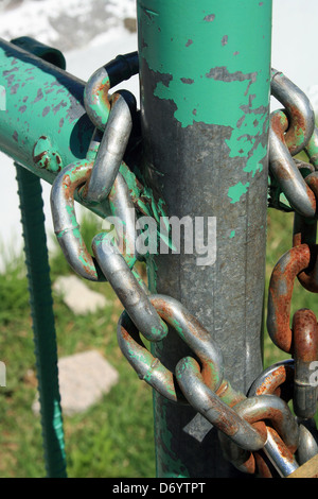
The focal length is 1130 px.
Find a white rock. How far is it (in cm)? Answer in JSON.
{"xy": [83, 381], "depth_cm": 218.2}
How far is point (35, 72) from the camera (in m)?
0.899
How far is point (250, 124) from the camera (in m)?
0.799
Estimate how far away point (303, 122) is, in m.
0.851
